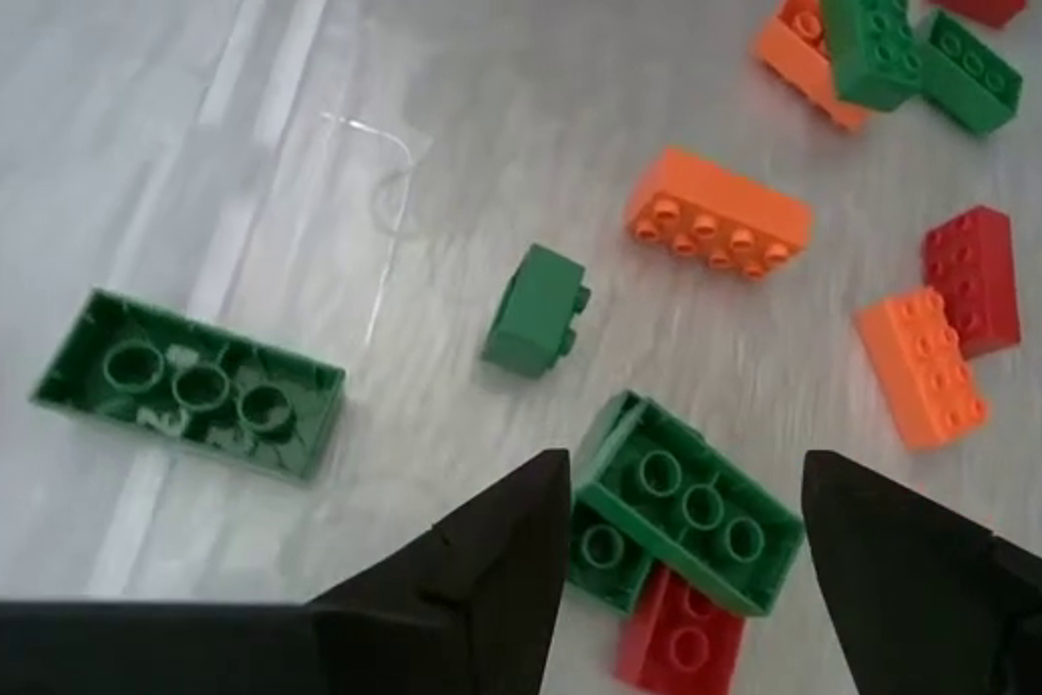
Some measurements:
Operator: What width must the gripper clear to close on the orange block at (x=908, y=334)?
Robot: approximately 0.035 m
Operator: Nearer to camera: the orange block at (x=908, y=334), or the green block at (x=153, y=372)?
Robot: the green block
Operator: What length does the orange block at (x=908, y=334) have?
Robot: approximately 0.064 m
